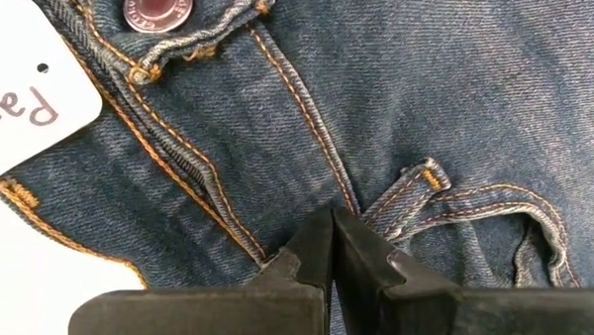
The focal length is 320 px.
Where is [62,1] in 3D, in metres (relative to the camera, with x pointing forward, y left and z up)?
(0.087, 0.064, 0.045)

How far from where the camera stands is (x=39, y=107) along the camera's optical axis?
89 mm

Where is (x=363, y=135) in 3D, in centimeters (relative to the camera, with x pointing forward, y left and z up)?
(11.2, -2.3, 1.1)

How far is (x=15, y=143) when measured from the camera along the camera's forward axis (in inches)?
3.52

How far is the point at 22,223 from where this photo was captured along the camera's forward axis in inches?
3.76

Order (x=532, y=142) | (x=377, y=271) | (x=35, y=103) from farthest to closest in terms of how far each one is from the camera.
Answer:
1. (x=532, y=142)
2. (x=35, y=103)
3. (x=377, y=271)

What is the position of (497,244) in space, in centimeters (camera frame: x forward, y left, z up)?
(13.4, -8.5, -3.2)

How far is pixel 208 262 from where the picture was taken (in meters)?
0.112

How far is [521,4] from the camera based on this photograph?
4.32 inches

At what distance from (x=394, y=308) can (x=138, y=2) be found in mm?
101

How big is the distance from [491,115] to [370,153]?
48 millimetres

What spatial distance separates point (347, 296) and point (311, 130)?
53 millimetres

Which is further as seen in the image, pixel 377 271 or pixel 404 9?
pixel 404 9

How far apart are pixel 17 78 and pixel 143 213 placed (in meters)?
0.050

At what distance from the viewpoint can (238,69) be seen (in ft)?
0.326

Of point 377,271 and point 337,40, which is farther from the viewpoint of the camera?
point 337,40

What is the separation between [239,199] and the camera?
0.108m

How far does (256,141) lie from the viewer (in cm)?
10.5

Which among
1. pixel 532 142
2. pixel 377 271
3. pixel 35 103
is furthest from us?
pixel 532 142

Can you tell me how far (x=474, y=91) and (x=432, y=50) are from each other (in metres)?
0.023

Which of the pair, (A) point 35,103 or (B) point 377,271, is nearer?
(B) point 377,271

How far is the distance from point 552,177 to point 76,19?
6.87 inches

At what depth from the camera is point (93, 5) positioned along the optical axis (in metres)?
0.088
